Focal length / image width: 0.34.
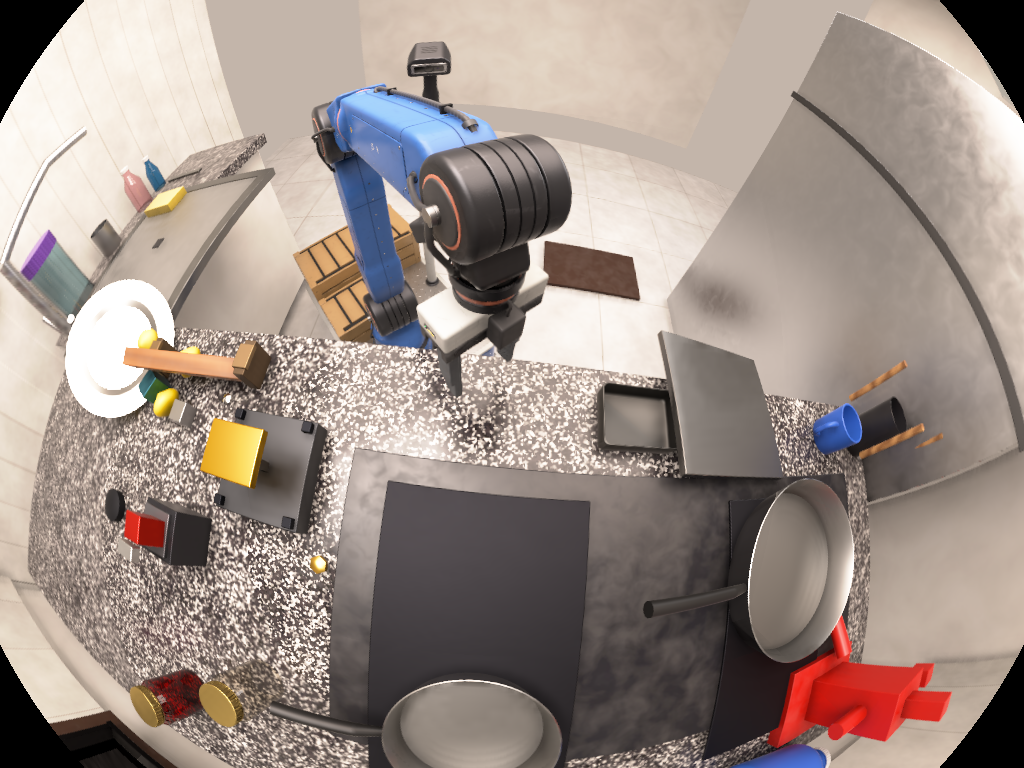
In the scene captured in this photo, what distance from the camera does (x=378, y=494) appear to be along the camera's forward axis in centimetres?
43.3

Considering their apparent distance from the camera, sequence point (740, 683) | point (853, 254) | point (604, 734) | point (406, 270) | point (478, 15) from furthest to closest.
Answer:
point (478, 15)
point (406, 270)
point (853, 254)
point (740, 683)
point (604, 734)

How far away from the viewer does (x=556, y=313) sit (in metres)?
1.77

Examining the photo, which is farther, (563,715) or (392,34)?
(392,34)

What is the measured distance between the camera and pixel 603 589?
407mm

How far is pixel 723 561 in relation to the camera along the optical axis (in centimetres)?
43.0

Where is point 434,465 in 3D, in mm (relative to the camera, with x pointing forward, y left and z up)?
(460, 107, -112)

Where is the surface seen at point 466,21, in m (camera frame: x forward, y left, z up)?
(2.033, 0.446, 3.556)

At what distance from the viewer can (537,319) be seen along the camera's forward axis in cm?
173.8

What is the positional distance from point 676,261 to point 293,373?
7.633ft

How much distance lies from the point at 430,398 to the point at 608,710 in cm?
54.9

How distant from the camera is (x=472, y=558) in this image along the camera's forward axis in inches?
15.98

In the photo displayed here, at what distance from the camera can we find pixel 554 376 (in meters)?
0.55

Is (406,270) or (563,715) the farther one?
(406,270)

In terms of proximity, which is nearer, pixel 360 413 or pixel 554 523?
pixel 554 523

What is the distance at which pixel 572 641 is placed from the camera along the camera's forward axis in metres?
0.37

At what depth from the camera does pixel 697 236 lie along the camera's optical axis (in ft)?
7.45

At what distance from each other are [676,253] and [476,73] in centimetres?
285.4

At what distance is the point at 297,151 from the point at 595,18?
318.7cm

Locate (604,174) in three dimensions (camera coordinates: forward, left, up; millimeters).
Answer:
(2478, -779, 1764)

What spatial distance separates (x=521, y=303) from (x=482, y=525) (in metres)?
0.28

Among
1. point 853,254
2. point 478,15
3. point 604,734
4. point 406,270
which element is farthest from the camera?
point 478,15

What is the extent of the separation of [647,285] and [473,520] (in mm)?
1916
